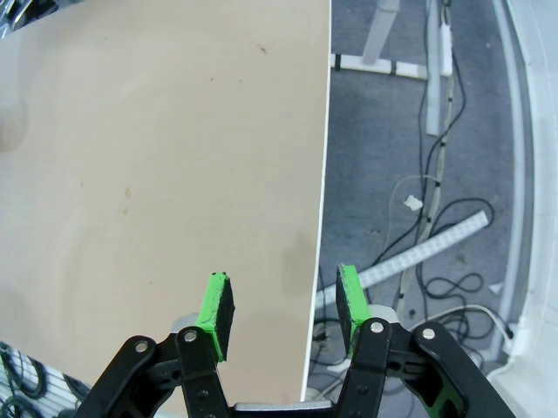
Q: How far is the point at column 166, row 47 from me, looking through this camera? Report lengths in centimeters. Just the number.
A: 33.6
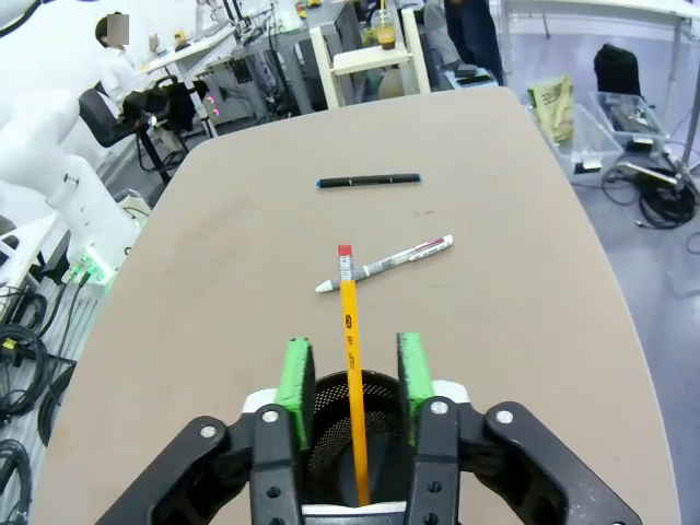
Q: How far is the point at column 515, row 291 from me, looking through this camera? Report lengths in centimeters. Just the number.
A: 32.9
